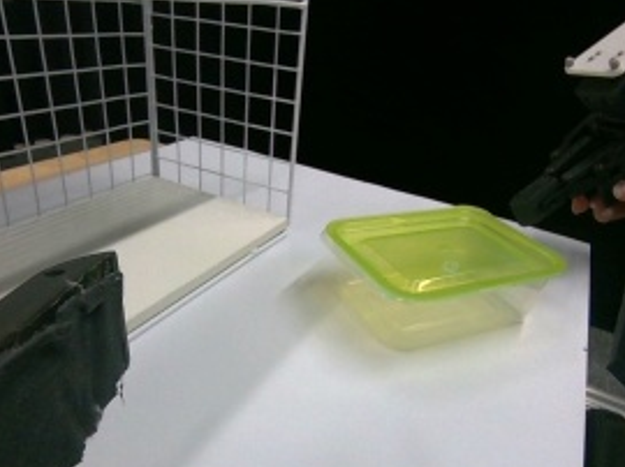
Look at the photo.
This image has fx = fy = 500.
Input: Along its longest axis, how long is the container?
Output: roughly 16.0 cm
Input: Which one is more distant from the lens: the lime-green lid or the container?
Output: the lime-green lid
